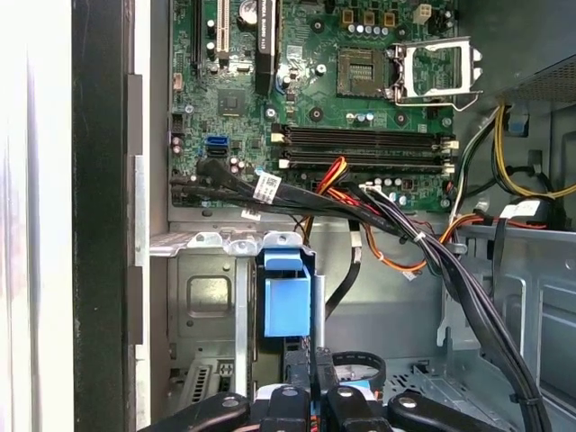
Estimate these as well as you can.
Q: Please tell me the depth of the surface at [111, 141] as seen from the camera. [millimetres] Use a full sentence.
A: From where the picture was taken, the surface at [111, 141] is about 134 mm away.
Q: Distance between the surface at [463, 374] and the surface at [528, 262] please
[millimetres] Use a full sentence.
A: The real-world distance between the surface at [463, 374] and the surface at [528, 262] is approximately 128 mm.
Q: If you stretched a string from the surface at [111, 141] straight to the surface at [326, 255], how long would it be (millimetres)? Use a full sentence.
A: The surface at [111, 141] and the surface at [326, 255] sit about 224 mm from each other.
